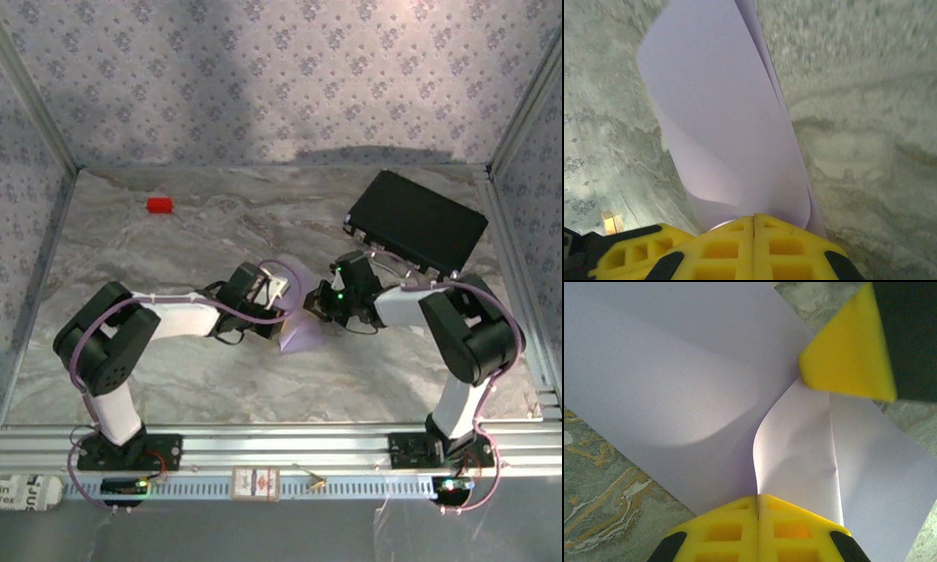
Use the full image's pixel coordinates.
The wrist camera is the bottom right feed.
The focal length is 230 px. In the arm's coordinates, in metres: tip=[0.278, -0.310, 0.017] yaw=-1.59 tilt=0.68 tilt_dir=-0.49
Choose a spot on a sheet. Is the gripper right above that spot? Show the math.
Sheet: pixel (680, 387)
Where the gripper would land: (754, 507)
Error right in the image: about -0.032 m
Error up in the image: about 0.047 m
Image right, in the arm's axes = (cos(yaw), sin(yaw)) = (cos(-1.59), sin(-1.59)) = (-0.019, -1.000)
Image up, in the arm's axes = (-sin(yaw), cos(yaw)) = (1.000, -0.019)
Move = error right * image right + error up * image up = -0.032 * (-0.019, -1.000) + 0.047 * (1.000, -0.019) = (0.048, 0.031) m
New position = tip + move = (0.278, -0.310) + (0.048, 0.031) = (0.326, -0.279) m
Length of the move = sqrt(0.048^2 + 0.031^2) = 0.057 m
Lined up (within 0.02 m)? 0.057 >= 0.02, so no
